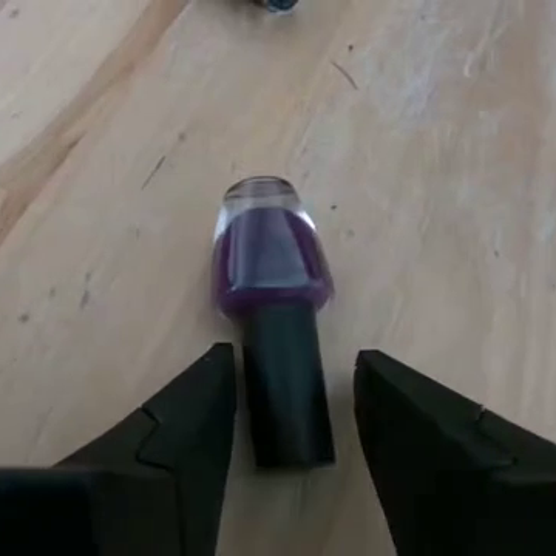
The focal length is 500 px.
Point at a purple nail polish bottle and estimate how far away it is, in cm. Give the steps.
Position in the image: (272, 278)
Opposite edges: (272, 178), (275, 466)
Size in the image = √((275 - 272)² + (466 - 178)²) = 288 px
True size ≈ 6.1 cm
Depth = focal length · true size / size in the image = 500 · 6.1 / 288 = 10.6 cm
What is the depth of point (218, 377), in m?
0.087
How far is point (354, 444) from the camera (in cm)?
10.2
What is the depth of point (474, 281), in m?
0.120
